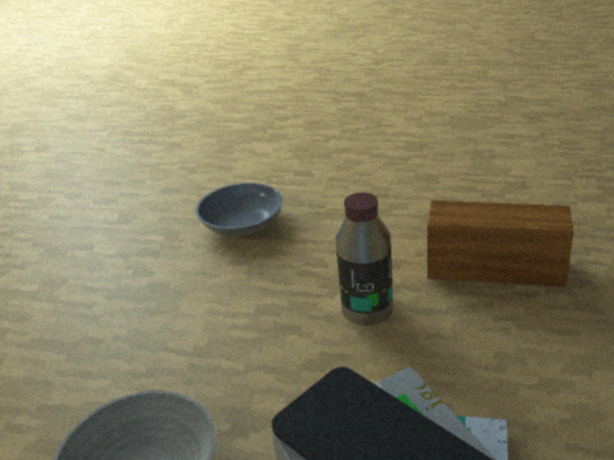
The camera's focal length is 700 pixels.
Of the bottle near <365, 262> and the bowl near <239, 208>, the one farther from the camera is the bowl.
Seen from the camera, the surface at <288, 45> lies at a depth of 137.0 centimetres.
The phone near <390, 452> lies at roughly 41.1 centimetres from the camera.
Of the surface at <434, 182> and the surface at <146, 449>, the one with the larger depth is the surface at <434, 182>.
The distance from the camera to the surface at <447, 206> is 70.6 centimetres.
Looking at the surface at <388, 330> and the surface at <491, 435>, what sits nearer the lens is the surface at <491, 435>.
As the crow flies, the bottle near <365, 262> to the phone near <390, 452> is 24.0 centimetres.
